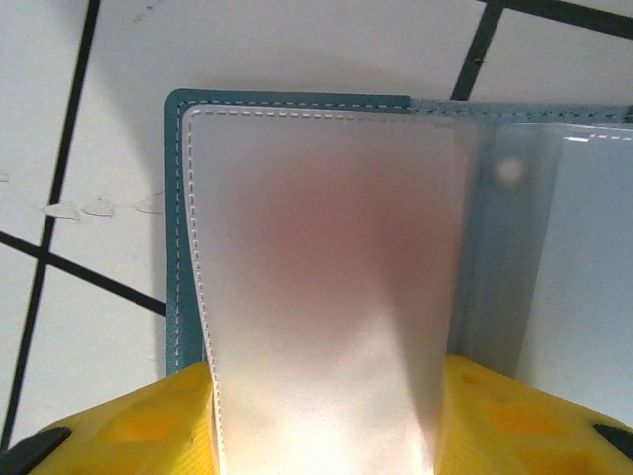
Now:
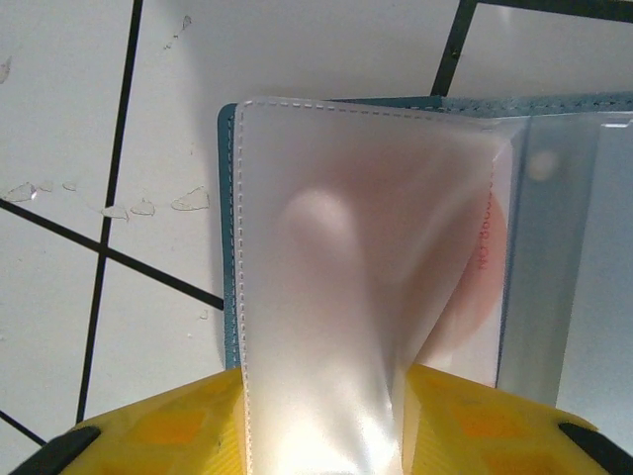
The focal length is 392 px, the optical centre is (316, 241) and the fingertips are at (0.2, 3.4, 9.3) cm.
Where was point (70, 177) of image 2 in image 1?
[3, 166]
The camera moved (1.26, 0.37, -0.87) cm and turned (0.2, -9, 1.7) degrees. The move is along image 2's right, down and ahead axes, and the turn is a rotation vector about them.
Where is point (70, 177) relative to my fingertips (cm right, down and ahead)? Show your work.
Match in image 1: (3, 166)
Lens distortion: small
Corrected for the turn = (3, 166) rotated by (-0.2, 9, -1.7) degrees = (92, 182)
Disparity in x = 92 - 70 = 22 px
Pixels from centre = 92 - 316 = -224 px
Depth = (focal length * move right - pixels from centre * move ahead) / disparity = (392 * 1.26 - (-224) * (-0.87)) / 22 = (493.92 - 194.88) / 22 = 299.04 / 22 = 13.6 cm
Right of the camera = (x - centre x) * depth / focal length = (70 - 316) * 13.6 / 392 = -8.5 cm
Down from the camera = (y - centre y) * depth / focal length = (177 - 241) * 13.6 / 392 = -2.2 cm
From the fingertips = (right, down, depth) - fingertips = (-8.5, -2.2, 13.6) - (0.2, 3.4, 9.3) = (-8.7, -5.6, 4.3) cm
Between the fingers? no
